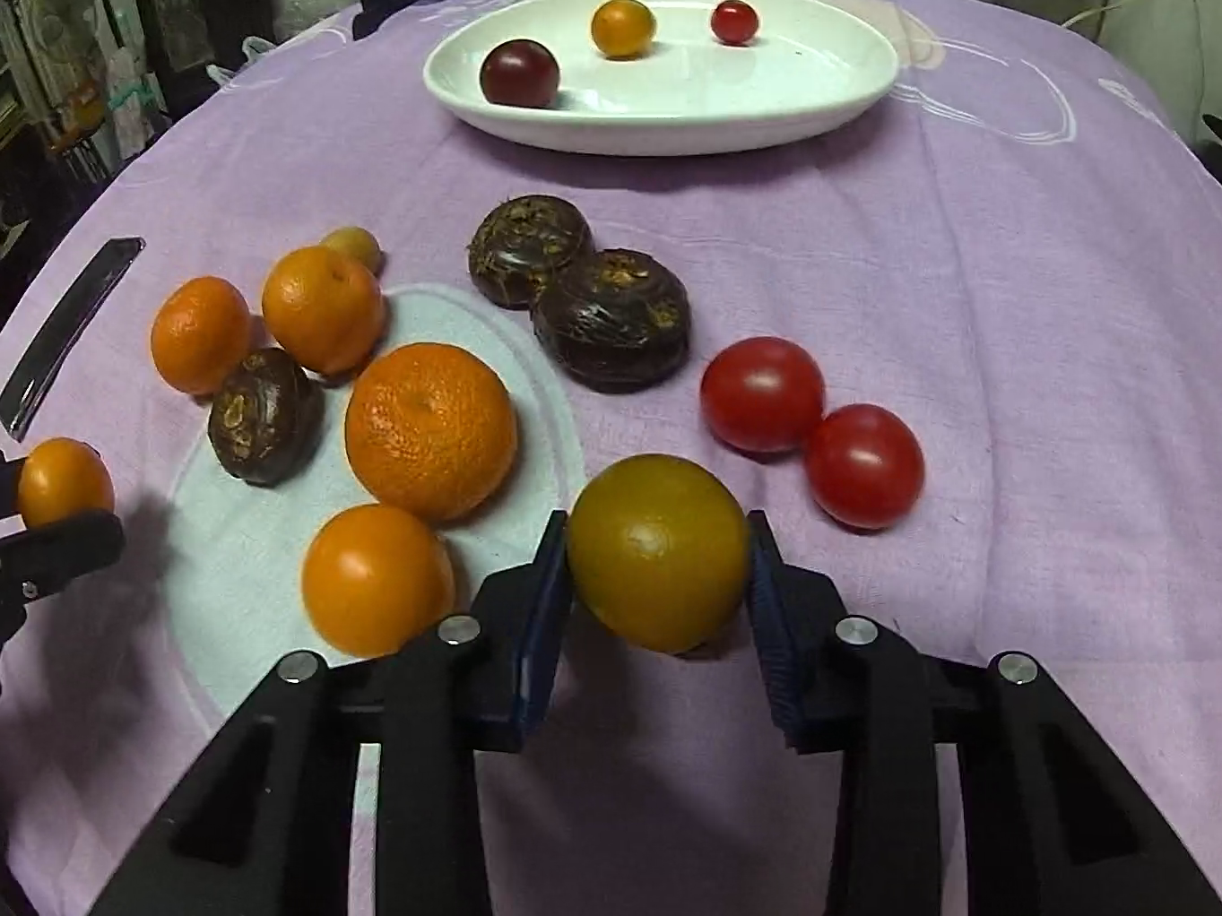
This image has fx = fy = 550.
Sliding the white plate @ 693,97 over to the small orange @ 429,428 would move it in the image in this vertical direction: down.
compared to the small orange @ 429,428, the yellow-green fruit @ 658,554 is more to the right in this shot.
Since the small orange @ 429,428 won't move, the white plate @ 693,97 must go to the left in the image to meet it.
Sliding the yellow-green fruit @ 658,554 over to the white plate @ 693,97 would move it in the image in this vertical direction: up.
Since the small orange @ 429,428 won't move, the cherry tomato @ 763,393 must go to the left in the image to meet it.
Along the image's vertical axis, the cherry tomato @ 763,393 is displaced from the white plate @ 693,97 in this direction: down.
